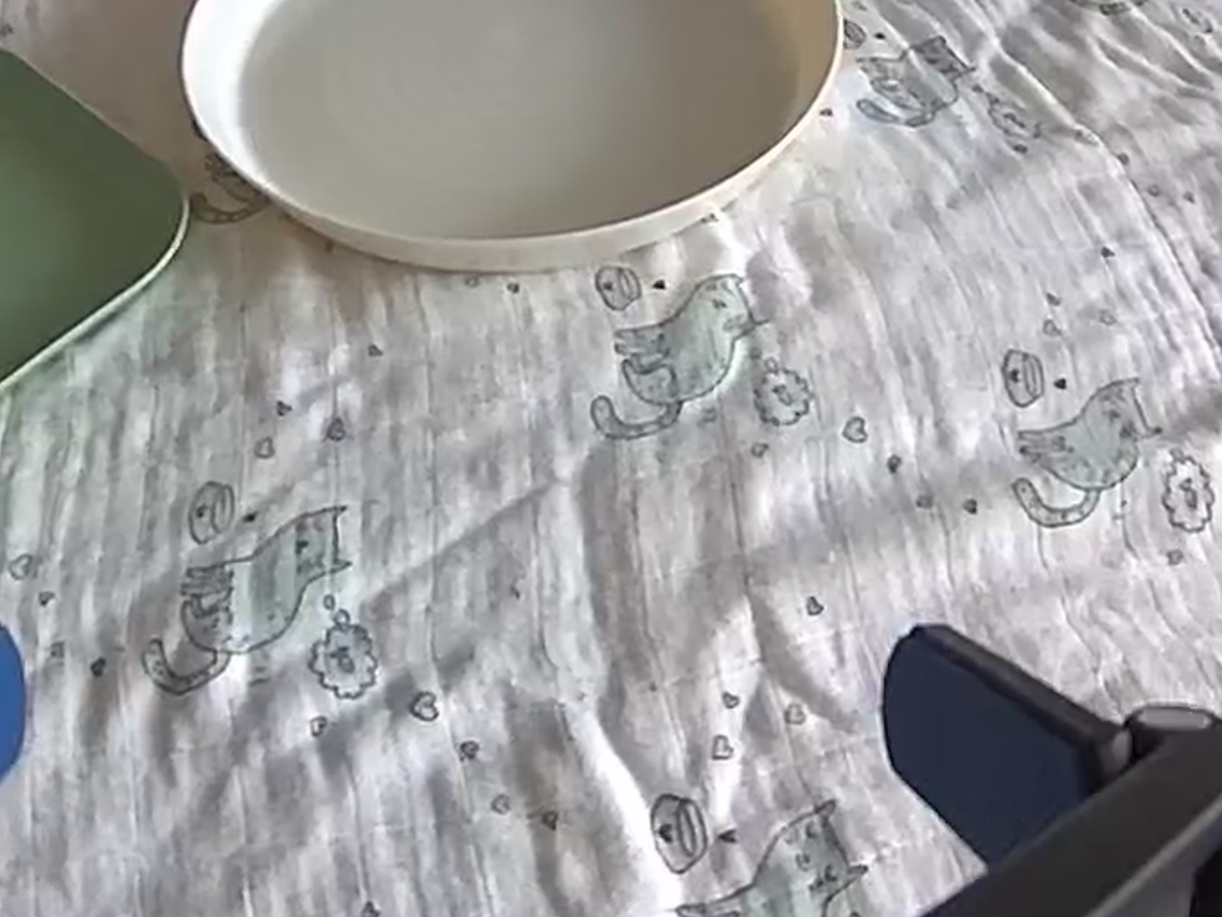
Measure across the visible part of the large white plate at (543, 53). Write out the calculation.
Real span ≈ 18.6 cm
Edges: (184, 55), (838, 55)
Apparent span = 838 − 184 = 654 px
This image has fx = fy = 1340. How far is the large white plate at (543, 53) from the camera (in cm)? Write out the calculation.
Depth = focal length × real span ÷ apparent span = 1340 × 18.6 ÷ 654 = 38.1 cm
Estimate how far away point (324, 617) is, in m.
0.27
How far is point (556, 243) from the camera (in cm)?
31.9
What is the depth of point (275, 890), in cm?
23.5
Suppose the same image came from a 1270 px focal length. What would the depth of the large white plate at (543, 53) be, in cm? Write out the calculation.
Depth = focal length × real span ÷ apparent span = 1270 × 18.6 ÷ 654 = 36.1 cm
